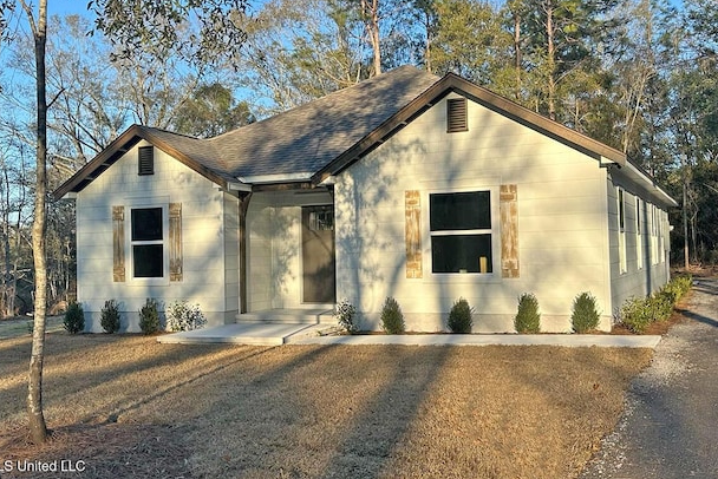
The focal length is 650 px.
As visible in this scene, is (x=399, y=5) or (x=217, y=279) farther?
(x=399, y=5)

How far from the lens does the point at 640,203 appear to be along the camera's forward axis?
1539cm

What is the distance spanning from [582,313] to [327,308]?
5.42 m

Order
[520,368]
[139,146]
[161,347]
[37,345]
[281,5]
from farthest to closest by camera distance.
[281,5] → [139,146] → [161,347] → [520,368] → [37,345]

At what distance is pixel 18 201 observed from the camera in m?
30.4

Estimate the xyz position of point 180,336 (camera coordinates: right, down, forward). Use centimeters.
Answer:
(-321, 175, 1160)

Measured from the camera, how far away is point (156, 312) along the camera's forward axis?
42.9ft

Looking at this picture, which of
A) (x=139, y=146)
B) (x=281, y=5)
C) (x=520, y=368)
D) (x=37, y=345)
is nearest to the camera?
(x=37, y=345)

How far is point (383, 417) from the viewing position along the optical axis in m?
5.98

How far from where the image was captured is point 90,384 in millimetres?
8055

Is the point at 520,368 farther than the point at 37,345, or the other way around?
the point at 520,368

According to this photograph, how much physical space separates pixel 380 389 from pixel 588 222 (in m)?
5.43

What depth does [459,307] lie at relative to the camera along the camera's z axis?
1131 cm

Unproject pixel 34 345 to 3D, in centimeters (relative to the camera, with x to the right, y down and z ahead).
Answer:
(-270, 88, 538)

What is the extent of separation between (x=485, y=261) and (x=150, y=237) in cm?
693

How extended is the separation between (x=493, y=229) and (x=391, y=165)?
2248 millimetres

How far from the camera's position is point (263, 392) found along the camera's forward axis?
717 cm

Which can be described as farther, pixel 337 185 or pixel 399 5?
pixel 399 5

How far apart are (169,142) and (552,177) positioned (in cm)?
761

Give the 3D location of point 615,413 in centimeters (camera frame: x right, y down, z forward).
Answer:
(237, 161, 598)

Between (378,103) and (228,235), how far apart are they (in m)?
5.46

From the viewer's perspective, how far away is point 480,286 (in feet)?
37.5

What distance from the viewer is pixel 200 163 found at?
1278 centimetres
